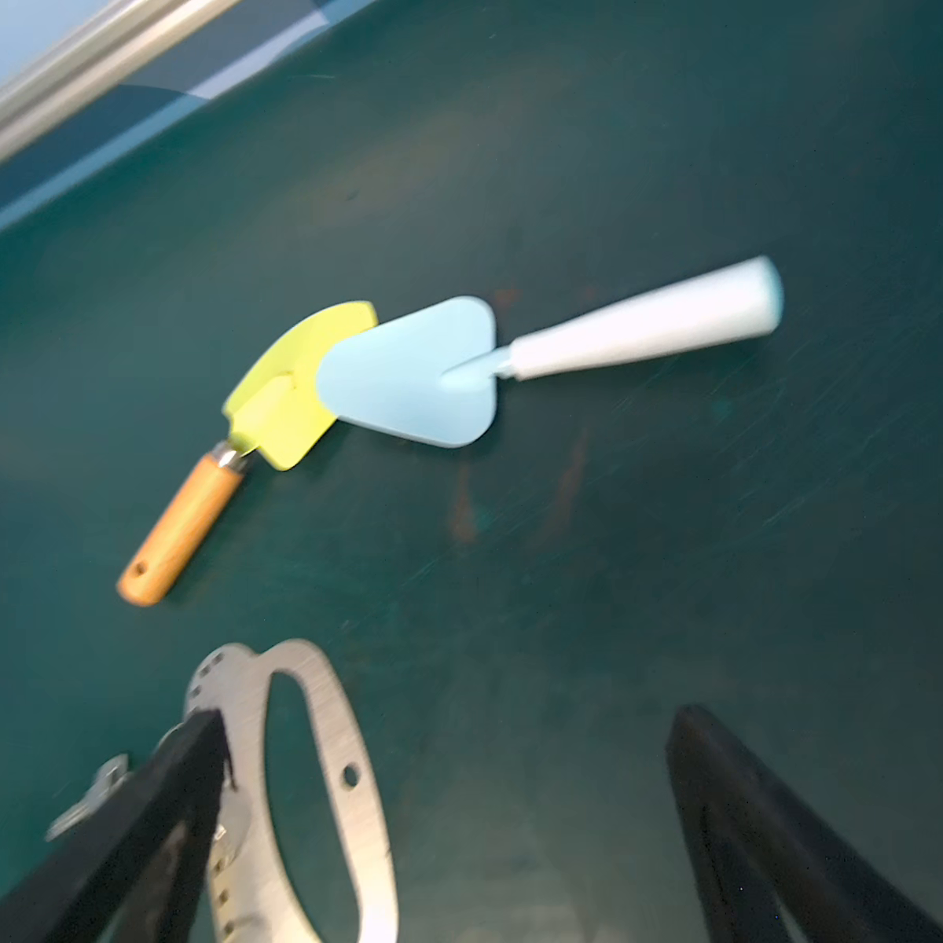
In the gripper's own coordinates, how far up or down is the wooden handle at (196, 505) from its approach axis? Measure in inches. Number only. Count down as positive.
2.6
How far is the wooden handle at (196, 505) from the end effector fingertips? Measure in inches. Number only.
8.6
